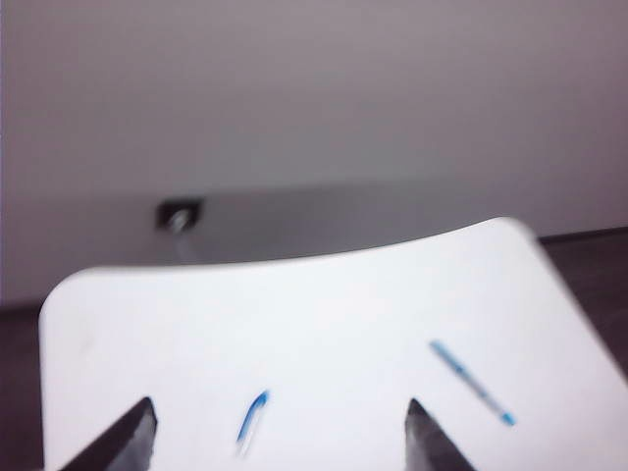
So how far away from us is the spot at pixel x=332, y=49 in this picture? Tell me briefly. The distance between the lens and the spot at pixel x=332, y=49 is 0.76 meters.
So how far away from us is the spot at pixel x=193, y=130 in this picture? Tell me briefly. The distance between the lens and the spot at pixel x=193, y=130 is 0.80 meters.
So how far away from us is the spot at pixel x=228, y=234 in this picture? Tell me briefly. The distance between the lens and the spot at pixel x=228, y=234 is 1.09 meters.
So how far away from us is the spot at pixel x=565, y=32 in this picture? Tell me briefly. The distance between the lens and the spot at pixel x=565, y=32 is 0.90 meters.
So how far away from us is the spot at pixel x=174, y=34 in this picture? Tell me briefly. The distance between the lens and the spot at pixel x=174, y=34 is 0.65 meters.
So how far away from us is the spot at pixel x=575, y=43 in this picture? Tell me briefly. The distance between the lens and the spot at pixel x=575, y=43 is 0.94 meters.
